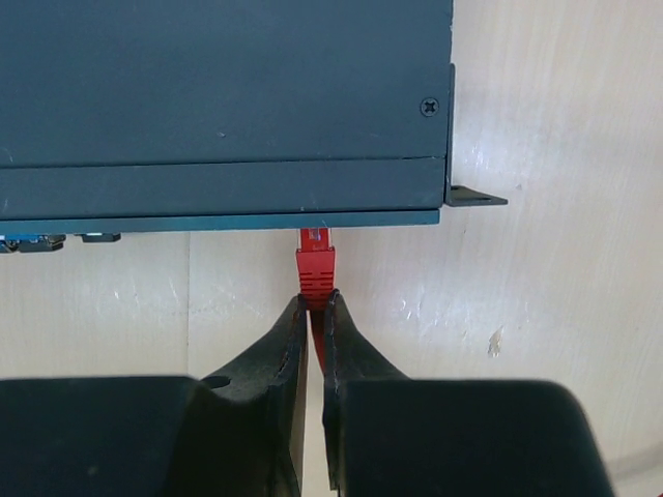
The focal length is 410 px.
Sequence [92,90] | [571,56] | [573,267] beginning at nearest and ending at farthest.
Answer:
[92,90] < [571,56] < [573,267]

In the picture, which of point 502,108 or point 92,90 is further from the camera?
point 502,108

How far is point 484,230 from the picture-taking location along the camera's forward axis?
0.174 metres

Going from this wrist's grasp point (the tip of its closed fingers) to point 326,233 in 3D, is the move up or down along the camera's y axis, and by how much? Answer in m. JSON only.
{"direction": "up", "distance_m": 0.025}

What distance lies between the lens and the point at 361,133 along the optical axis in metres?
0.111

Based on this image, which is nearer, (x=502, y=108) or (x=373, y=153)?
(x=373, y=153)

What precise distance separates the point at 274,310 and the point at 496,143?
0.116 m

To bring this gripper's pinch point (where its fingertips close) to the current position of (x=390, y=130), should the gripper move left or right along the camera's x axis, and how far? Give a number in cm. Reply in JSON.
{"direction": "right", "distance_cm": 2.0}

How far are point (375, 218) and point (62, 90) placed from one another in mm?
93

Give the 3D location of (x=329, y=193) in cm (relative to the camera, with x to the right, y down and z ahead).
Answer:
(-0.1, -1.6, 11.4)

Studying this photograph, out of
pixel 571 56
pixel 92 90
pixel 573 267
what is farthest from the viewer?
pixel 573 267

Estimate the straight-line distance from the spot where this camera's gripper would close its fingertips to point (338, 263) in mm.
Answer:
30

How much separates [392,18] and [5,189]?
0.391 ft

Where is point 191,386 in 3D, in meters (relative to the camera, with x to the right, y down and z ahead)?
(-0.012, 0.011, 0.034)

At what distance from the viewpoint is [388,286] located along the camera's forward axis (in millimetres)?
178

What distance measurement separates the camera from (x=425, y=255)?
0.176 meters

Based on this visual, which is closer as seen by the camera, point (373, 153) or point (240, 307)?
point (373, 153)

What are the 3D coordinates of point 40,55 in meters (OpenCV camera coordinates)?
(-0.080, -0.053, 0.110)

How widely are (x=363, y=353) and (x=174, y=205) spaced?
6.8cm

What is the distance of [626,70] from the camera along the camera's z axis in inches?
6.29

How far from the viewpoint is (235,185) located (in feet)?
0.377

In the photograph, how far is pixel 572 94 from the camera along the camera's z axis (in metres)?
0.161

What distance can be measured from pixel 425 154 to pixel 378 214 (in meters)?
0.021

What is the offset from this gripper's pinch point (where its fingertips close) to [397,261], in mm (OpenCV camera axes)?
(32, -15, 27)

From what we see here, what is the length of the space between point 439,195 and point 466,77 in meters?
0.073

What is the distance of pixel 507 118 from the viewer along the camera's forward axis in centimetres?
16.3

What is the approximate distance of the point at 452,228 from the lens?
0.173 meters
